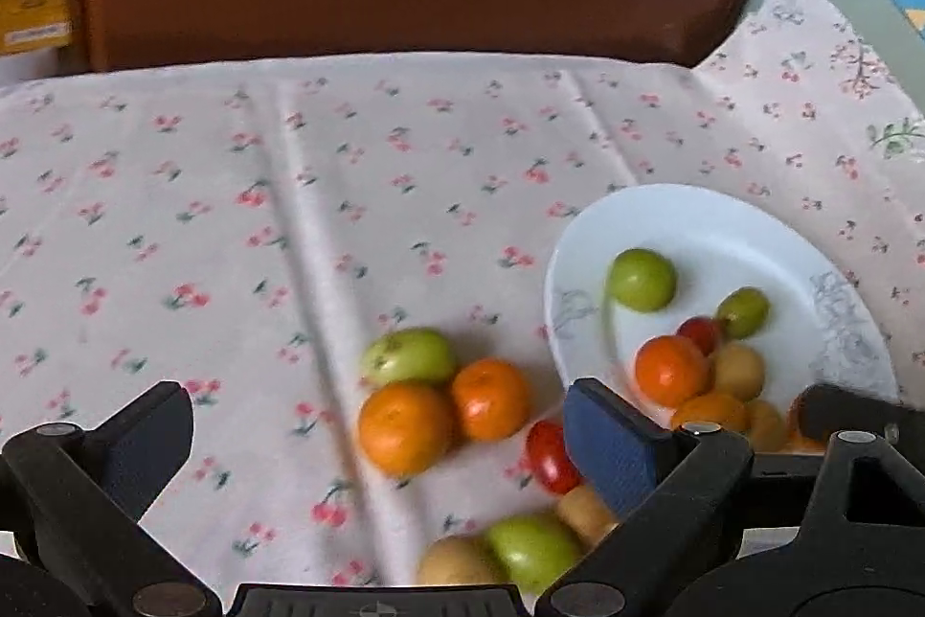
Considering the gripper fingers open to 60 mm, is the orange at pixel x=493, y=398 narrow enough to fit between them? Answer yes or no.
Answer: Yes
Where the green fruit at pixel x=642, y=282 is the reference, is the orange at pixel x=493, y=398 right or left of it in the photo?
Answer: Left
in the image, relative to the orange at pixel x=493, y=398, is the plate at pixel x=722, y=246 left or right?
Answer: Right
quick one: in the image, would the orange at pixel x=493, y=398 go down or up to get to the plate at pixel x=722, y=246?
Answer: Up
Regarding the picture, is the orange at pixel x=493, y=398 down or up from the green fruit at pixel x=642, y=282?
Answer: Down
